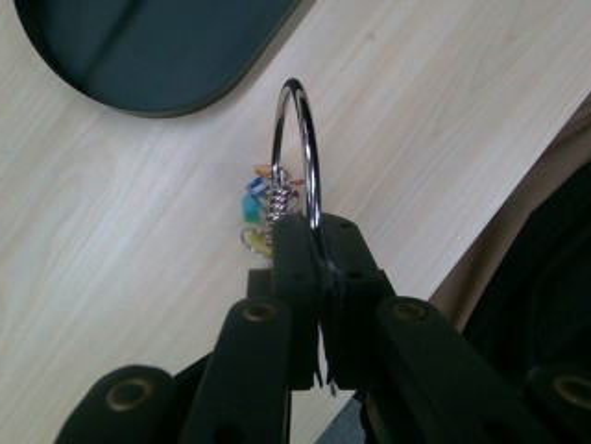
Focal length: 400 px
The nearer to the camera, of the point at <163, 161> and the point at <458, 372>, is the point at <458, 372>.
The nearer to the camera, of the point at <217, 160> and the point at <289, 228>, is the point at <289, 228>.
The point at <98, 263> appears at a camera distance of 27.1 cm.
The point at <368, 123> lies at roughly 28.3 cm from the camera.
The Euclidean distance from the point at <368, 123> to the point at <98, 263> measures 21.2 cm.
